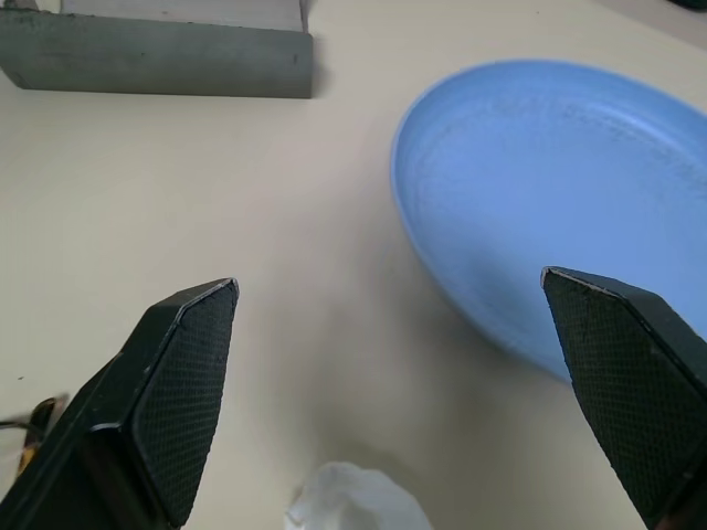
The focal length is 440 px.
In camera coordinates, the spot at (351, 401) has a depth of 157 millimetres.
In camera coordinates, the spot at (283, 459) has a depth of 143 millimetres.
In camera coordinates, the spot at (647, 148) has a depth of 253 millimetres.
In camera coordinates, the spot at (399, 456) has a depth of 147 millimetres.
